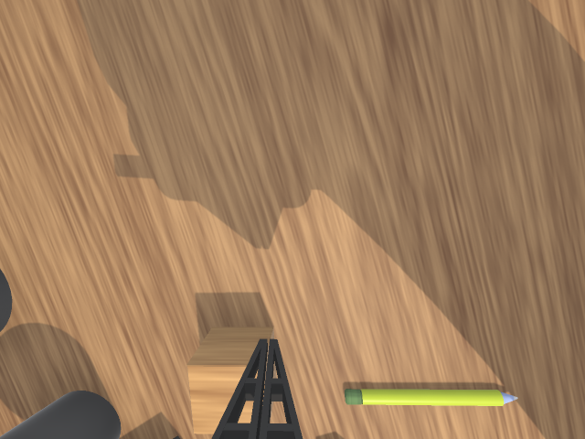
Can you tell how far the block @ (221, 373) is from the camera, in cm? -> 16.7 centimetres
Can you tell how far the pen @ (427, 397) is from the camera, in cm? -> 19.9 centimetres
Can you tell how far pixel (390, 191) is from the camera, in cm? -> 19.0 centimetres
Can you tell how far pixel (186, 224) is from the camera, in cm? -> 20.3 centimetres
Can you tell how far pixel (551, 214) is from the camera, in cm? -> 18.5 centimetres
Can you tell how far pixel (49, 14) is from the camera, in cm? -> 19.0 centimetres
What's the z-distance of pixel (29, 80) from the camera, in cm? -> 19.7 centimetres
